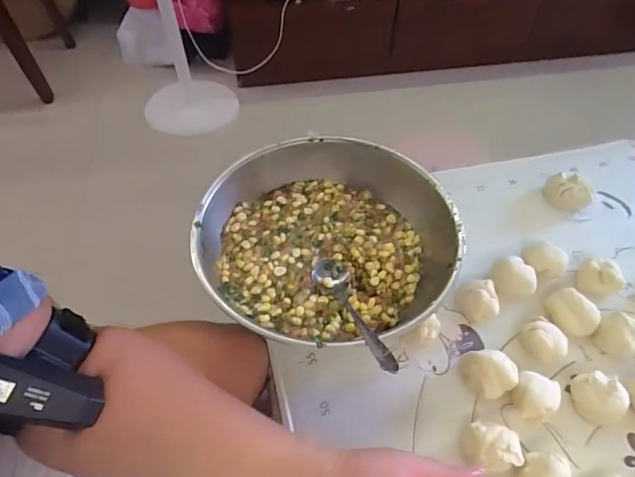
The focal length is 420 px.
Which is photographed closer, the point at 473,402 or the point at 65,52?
the point at 473,402

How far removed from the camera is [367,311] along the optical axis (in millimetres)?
410

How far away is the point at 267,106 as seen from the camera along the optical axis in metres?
1.431

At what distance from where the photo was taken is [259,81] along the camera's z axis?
5.584ft

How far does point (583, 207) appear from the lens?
0.535 m

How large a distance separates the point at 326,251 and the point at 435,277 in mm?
121

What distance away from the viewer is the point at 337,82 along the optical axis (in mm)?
1590

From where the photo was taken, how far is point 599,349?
1.394 ft

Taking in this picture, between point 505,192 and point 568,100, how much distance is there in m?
1.229

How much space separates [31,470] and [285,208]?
32.5cm

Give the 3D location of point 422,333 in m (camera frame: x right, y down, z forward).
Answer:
(0.105, 0.094, 0.417)

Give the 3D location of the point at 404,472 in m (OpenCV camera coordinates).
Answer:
(0.057, 0.154, 0.277)

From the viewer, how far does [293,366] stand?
417 mm

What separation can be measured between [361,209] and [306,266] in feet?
0.375

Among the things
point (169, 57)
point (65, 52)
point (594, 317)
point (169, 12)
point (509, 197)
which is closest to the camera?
point (594, 317)

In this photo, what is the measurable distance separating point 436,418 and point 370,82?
4.468ft

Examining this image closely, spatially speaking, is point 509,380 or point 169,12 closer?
point 509,380

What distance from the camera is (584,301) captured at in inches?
16.86

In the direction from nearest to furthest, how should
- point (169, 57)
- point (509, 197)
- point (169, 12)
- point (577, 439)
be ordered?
1. point (577, 439)
2. point (509, 197)
3. point (169, 12)
4. point (169, 57)

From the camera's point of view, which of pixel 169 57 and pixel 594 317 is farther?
pixel 169 57

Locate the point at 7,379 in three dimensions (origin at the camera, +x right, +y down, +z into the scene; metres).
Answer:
(-0.177, 0.081, 0.249)

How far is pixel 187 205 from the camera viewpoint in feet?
4.882

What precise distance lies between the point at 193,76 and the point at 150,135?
290mm
